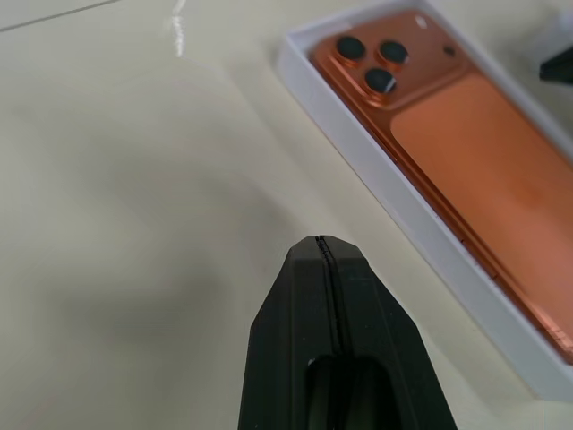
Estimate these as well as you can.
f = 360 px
The point at (483, 84) sits deeper in the scene than the point at (441, 177), by three centimetres.
The depth of the point at (389, 99) is fifteen centimetres.
The distance between the lens and the point at (218, 158) is fourteen centimetres.
The point at (320, 237) sits ten centimetres from the camera.
The distance between the lens and the point at (181, 181) is thirteen centimetres.
The estimated depth of the point at (147, 246) from the camera is twelve centimetres.
